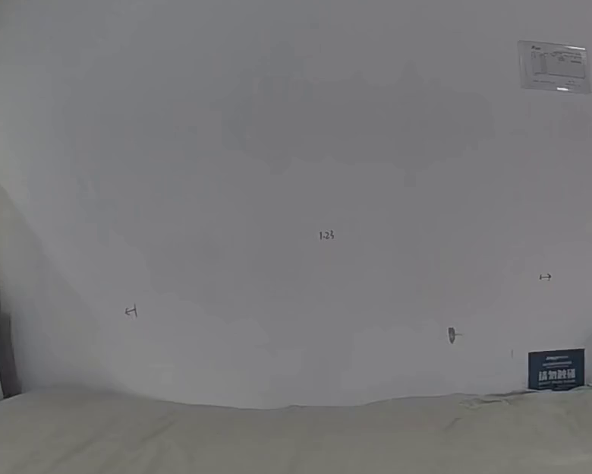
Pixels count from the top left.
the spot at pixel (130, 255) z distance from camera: 1348 millimetres.
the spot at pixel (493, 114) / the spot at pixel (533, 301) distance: 549 millimetres.
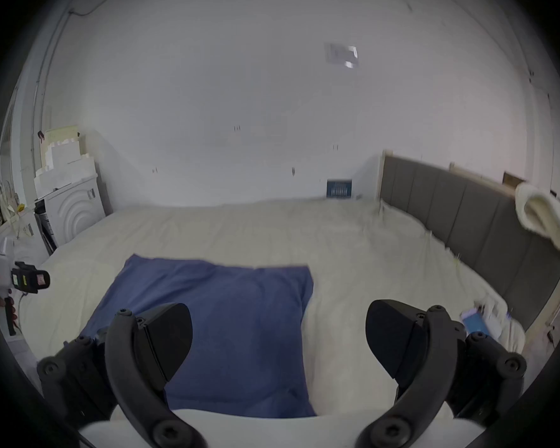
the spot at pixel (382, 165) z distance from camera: 997 millimetres.
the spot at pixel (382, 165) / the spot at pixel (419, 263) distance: 752 millimetres.
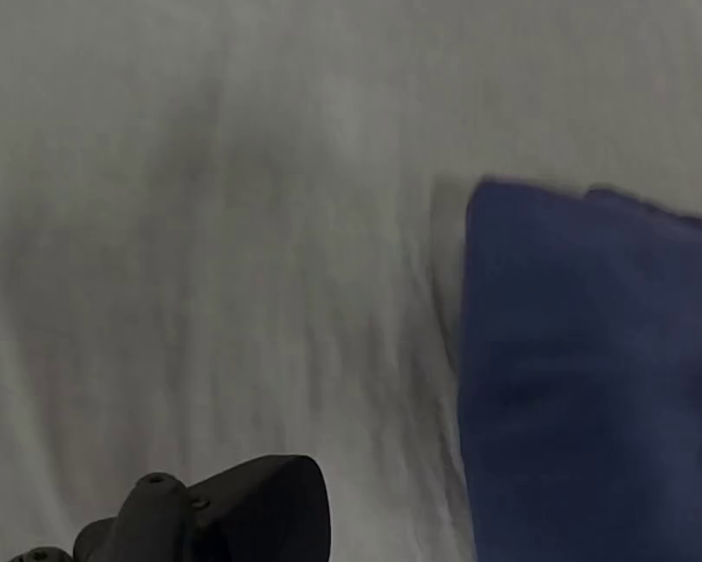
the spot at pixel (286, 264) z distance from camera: 144 millimetres.
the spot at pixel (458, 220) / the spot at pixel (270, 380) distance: 79 millimetres.
